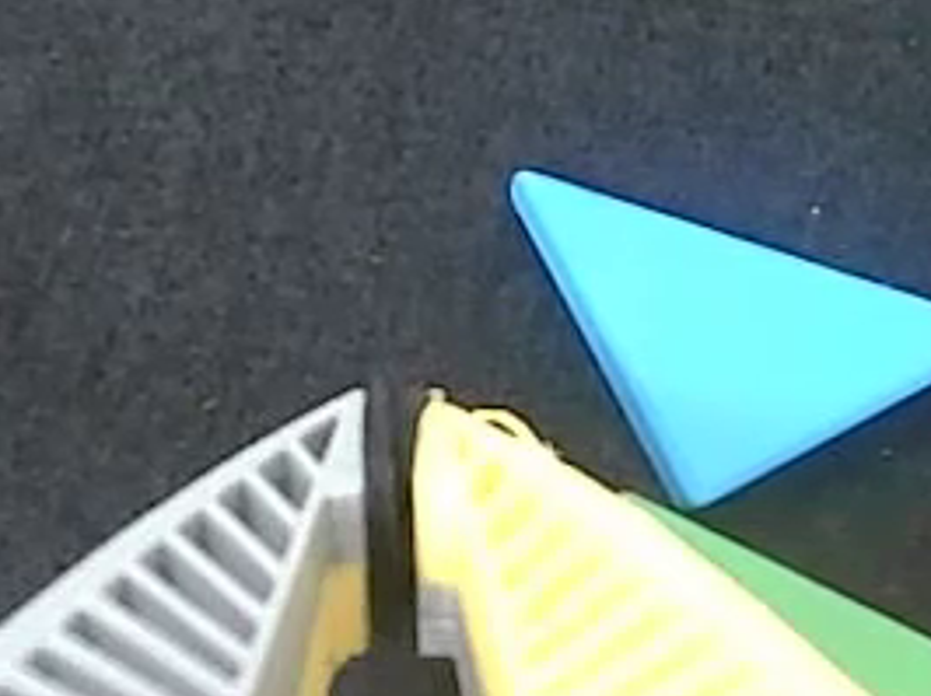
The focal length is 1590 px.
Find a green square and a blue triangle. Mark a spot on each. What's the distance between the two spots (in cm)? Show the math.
Green square: pixel (915, 676), depth ≈ 13.5 cm
Blue triangle: pixel (743, 351), depth ≈ 14.0 cm
Offset across the image ≈ 3.0 cm
Depth offset = 14.0 - 13.5 = 0.5 cm
Total distance = √(offset across the image² + depth offset²) = √(3.0² + 0.5²) = 3.0 cm
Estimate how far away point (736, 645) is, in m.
0.095
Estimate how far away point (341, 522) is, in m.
0.118
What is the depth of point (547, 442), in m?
0.145
